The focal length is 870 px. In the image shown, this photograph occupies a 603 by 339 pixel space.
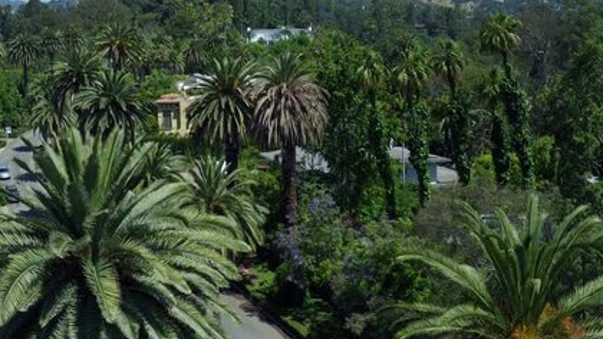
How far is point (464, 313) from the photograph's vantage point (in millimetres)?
16443

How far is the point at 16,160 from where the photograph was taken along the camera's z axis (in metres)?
17.8

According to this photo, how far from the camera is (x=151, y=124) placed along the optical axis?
67.9m

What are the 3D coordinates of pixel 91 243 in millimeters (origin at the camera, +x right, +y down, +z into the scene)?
(-3988, 1401, 16527)

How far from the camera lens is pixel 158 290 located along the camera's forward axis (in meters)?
16.6

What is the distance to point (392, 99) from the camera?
5616 centimetres

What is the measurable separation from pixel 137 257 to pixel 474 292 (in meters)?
6.58

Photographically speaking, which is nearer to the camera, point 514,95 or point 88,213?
point 88,213

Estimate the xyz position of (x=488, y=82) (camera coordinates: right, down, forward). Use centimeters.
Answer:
(1172, -544, 5468)

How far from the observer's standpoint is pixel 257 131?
42859 millimetres

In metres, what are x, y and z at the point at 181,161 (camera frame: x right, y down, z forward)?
(-4.70, -0.31, 34.17)

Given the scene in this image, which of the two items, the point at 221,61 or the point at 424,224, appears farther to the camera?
the point at 221,61

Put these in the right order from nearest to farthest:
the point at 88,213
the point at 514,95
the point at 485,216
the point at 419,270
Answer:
the point at 88,213, the point at 419,270, the point at 485,216, the point at 514,95

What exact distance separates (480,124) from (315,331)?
119ft

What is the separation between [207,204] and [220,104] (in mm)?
9103

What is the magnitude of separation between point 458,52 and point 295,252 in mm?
23369

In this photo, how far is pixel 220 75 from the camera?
43634 millimetres

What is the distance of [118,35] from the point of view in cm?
6425

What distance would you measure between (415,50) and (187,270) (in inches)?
1734

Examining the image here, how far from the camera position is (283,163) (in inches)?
1785

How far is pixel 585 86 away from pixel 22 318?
3790 cm

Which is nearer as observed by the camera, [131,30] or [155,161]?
[155,161]

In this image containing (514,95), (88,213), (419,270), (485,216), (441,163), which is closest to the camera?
(88,213)
